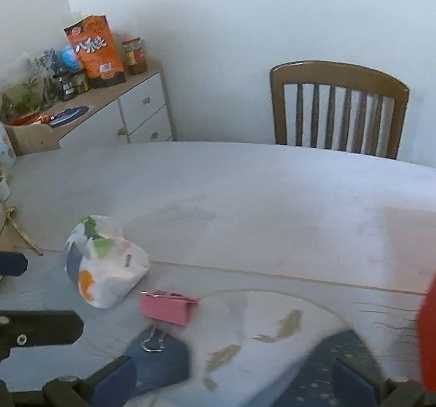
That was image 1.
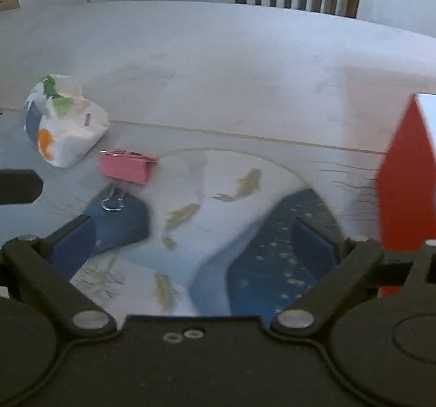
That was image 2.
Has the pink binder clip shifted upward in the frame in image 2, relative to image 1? yes
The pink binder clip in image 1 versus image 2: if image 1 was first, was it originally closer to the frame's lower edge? yes
